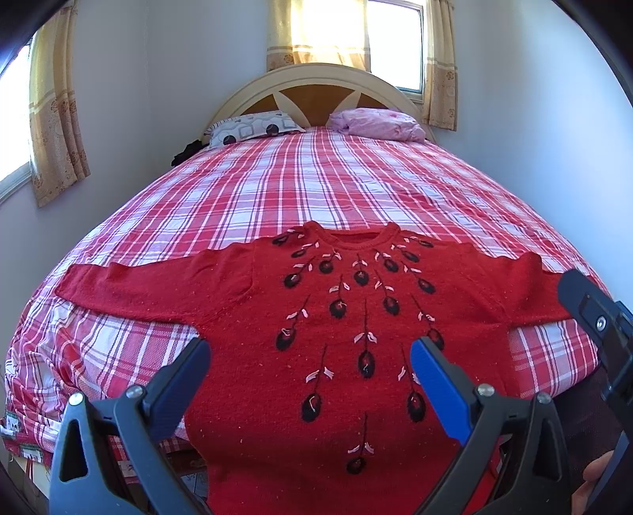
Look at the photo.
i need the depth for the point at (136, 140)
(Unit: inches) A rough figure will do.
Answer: About 52 inches.
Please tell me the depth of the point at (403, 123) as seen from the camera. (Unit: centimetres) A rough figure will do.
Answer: About 126 centimetres.
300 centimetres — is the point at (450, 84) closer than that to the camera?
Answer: Yes.
